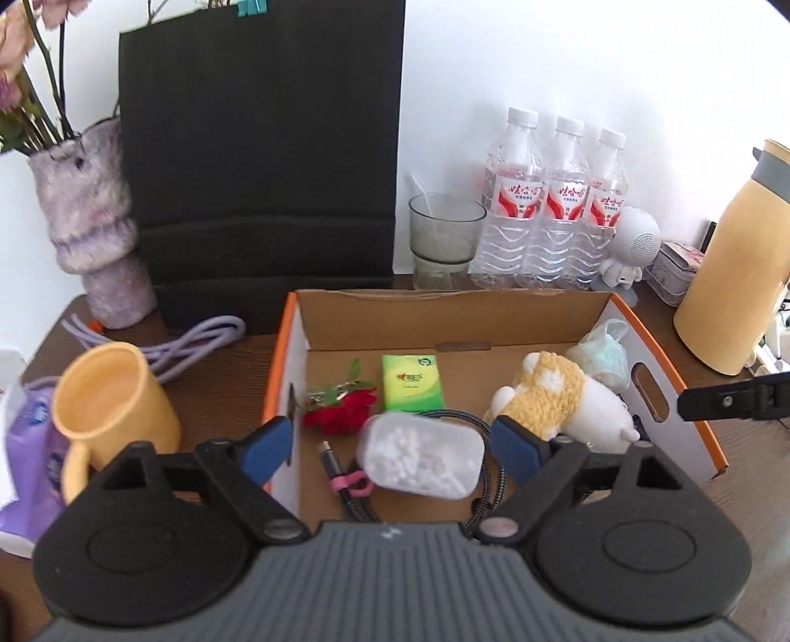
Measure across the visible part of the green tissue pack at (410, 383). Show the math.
True size ≈ 4.9 cm
Edge pixels: (382, 384), (440, 383)
Size in pixels = √((440 - 382)² + (384 - 383)²) = 58 px
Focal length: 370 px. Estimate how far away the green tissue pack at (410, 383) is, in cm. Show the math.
Distance = focal length × true size / size in pixels = 370 × 4.9 / 58 = 31.3 cm
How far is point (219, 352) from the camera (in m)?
0.35
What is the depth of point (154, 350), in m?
0.33
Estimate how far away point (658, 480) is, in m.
0.07
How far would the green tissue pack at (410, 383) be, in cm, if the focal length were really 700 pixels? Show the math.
Distance = focal length × true size / size in pixels = 700 × 4.9 / 58 = 59.1 cm
